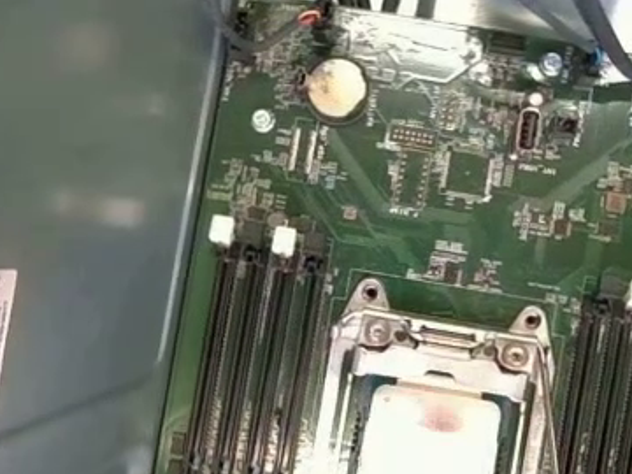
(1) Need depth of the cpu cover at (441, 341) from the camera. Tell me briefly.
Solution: About 22.7 cm from the camera.
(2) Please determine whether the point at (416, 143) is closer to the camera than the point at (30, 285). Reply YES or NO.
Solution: NO
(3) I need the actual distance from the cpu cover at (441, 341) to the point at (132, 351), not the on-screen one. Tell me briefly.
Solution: My estimate is 9.7 cm.
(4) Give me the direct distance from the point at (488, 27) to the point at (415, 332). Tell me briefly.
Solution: It's about 11.4 cm.
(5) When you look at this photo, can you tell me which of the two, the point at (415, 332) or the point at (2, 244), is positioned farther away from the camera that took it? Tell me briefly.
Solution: The point at (415, 332).
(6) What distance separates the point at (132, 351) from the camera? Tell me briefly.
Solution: Somewhere near 21.3 cm.
